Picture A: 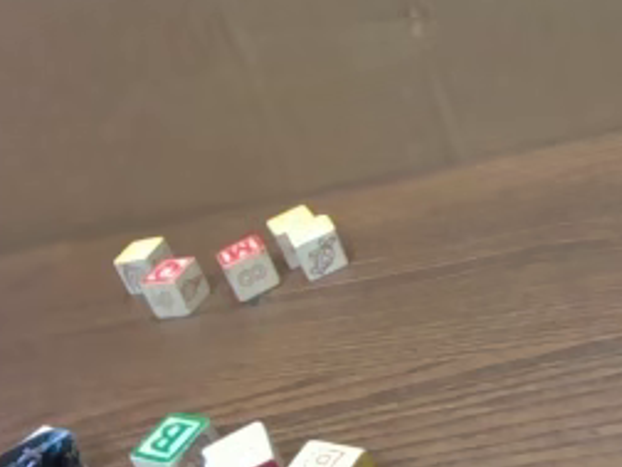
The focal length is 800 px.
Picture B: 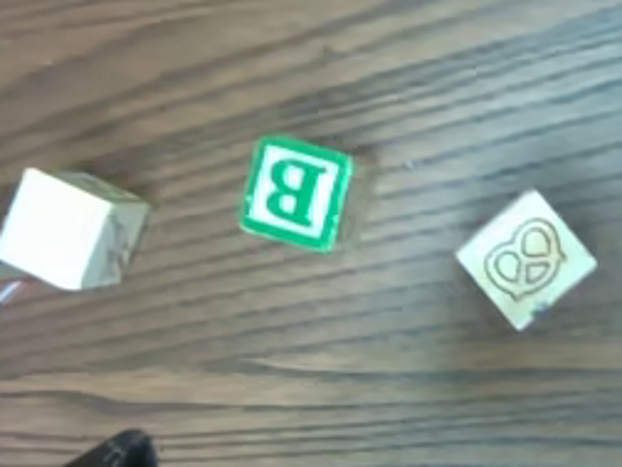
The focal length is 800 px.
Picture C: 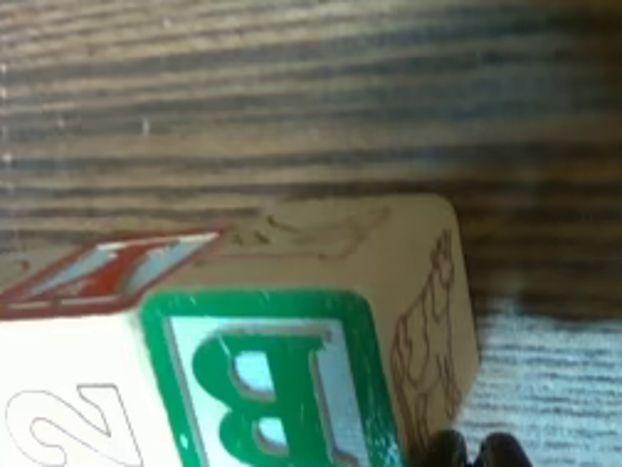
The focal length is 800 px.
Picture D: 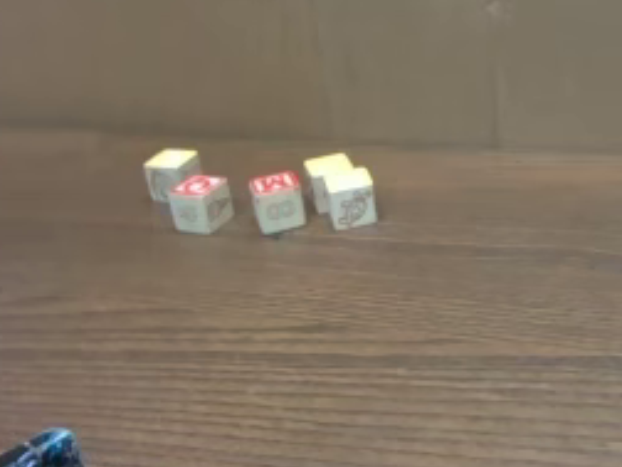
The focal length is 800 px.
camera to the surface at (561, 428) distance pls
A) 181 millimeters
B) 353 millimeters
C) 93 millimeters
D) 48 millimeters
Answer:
B
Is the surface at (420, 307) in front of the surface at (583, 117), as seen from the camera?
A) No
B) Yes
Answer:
B
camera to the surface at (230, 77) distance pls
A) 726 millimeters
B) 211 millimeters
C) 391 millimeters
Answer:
A
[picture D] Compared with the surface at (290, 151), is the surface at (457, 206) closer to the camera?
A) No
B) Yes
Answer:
B
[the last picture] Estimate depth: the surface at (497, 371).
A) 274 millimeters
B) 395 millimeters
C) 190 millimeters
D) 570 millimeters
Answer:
B
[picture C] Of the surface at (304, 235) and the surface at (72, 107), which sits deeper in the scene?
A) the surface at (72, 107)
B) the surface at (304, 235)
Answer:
A
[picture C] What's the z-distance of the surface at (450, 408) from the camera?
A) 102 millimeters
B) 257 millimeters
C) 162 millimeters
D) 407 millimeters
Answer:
A
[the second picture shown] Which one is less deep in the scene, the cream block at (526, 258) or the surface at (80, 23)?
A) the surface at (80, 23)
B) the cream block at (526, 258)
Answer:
B
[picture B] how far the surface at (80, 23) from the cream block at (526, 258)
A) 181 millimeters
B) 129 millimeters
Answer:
A
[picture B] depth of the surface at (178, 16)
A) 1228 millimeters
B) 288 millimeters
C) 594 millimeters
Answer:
B
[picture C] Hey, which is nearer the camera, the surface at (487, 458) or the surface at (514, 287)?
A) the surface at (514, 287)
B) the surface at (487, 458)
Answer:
B
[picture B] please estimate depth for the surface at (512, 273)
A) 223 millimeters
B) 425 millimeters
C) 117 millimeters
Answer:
A
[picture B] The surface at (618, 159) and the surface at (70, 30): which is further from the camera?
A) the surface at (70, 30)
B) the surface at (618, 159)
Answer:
A
